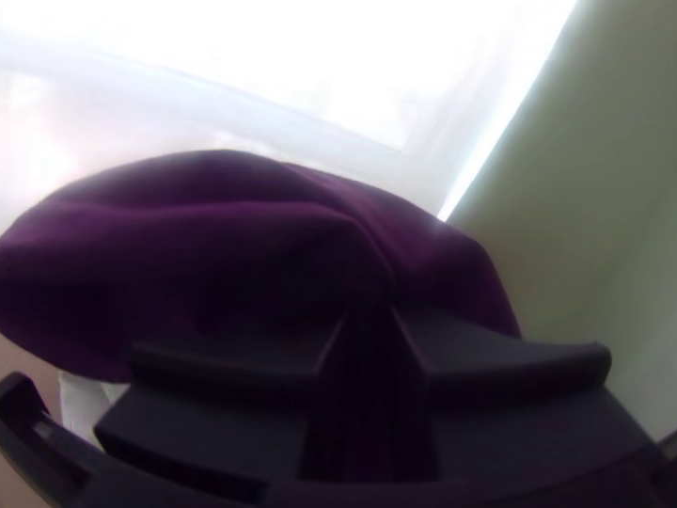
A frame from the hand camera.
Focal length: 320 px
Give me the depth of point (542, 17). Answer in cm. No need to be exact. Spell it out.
Thirty-four centimetres.
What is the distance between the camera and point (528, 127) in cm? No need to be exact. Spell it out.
Forty-six centimetres.
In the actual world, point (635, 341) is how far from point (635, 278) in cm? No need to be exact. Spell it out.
Twenty-four centimetres.
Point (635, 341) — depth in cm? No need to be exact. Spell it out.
Seventy-seven centimetres.
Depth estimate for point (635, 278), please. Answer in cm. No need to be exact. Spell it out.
Eighty centimetres.
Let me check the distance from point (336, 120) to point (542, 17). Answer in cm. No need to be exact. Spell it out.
Forty centimetres.
